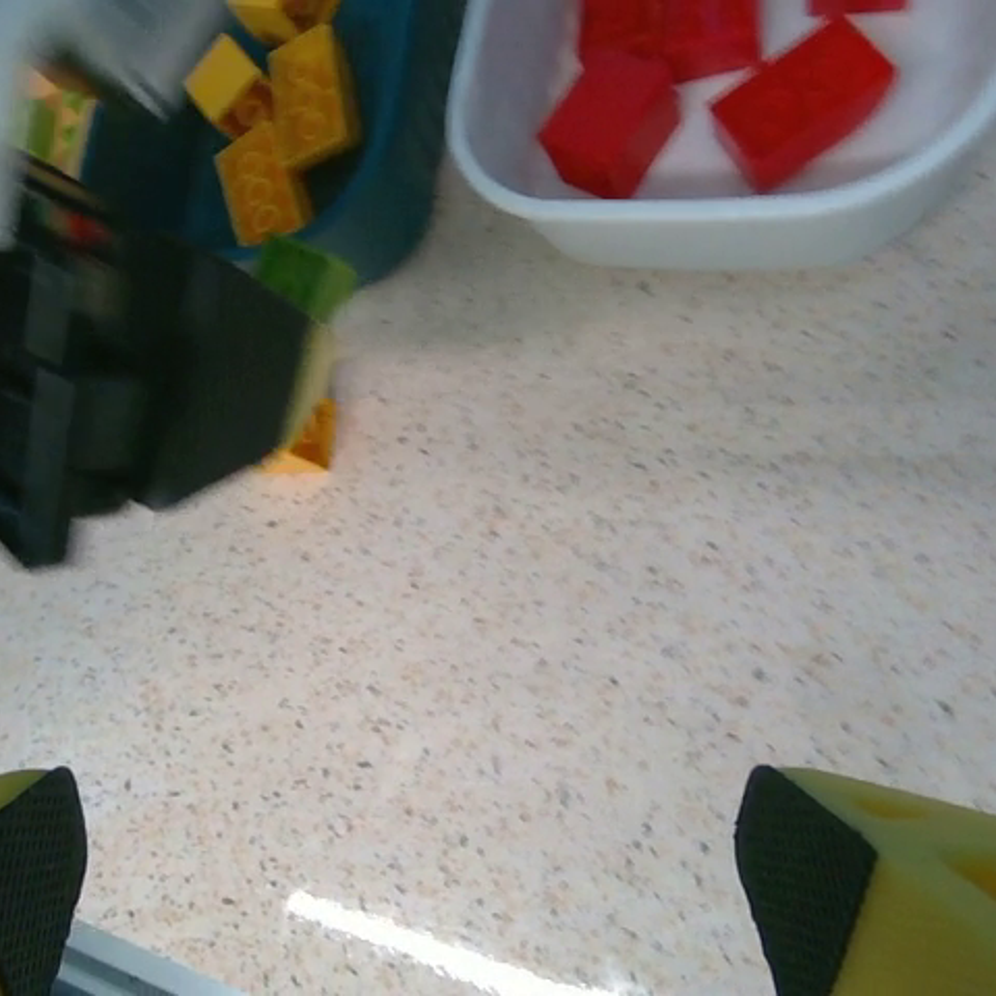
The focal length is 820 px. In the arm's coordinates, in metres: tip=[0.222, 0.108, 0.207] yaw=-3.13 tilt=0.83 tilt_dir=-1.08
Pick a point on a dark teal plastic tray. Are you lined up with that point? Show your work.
Dark teal plastic tray: at (374, 196)
Where the gripper would land if lowered vertically: (683, 743)
Offset right in the image ~ -0.081 m
Offset up in the image ~ 0.194 m
Image right, in the arm's axes = (cos(yaw), sin(yaw)) = (cos(-3.13), sin(-3.13)) = (-1.000, -0.012)
Image up, in the arm's axes = (-sin(yaw), cos(yaw)) = (0.012, -1.000)
Move = offset right * image right + offset up * image up = -0.081 * (-1.000, -0.012) + 0.194 * (0.012, -1.000) = (0.083, -0.193) m
New position = tip + move = (0.222, 0.108) + (0.083, -0.193) = (0.305, -0.085) m
Distance to move = sqrt(0.083**2 + (-0.193)**2) = 0.210 m
Lined up (within 0.02 m)? 0.210 >= 0.02, so no
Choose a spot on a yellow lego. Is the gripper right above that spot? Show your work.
Yellow lego: at (318, 119)
Where the gripper would land if lowered vertically: (683, 743)
Offset right in the image ~ -0.124 m
Offset up in the image ~ 0.266 m
Image right, in the arm's axes = (cos(yaw), sin(yaw)) = (cos(-3.13), sin(-3.13)) = (-1.000, -0.012)
Image up, in the arm's axes = (-sin(yaw), cos(yaw)) = (0.012, -1.000)
Move = offset right * image right + offset up * image up = -0.124 * (-1.000, -0.012) + 0.266 * (0.012, -1.000) = (0.127, -0.265) m
New position = tip + move = (0.222, 0.108) + (0.127, -0.265) = (0.349, -0.157) m
Distance to move = sqrt(0.127**2 + (-0.265)**2) = 0.294 m
Lined up (within 0.02 m)? 0.294 >= 0.02, so no
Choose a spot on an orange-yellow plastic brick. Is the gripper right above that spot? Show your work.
Orange-yellow plastic brick: at (266, 198)
Where the gripper would land if lowered vertically: (683, 743)
Offset right in the image ~ -0.151 m
Offset up in the image ~ 0.235 m
Image right, in the arm's axes = (cos(yaw), sin(yaw)) = (cos(-3.13), sin(-3.13)) = (-1.000, -0.012)
Image up, in the arm's axes = (-sin(yaw), cos(yaw)) = (0.012, -1.000)
Move = offset right * image right + offset up * image up = -0.151 * (-1.000, -0.012) + 0.235 * (0.012, -1.000) = (0.154, -0.233) m
New position = tip + move = (0.222, 0.108) + (0.154, -0.233) = (0.376, -0.125) m
Distance to move = sqrt(0.154**2 + (-0.233)**2) = 0.279 m
Lined up (within 0.02 m)? 0.279 >= 0.02, so no
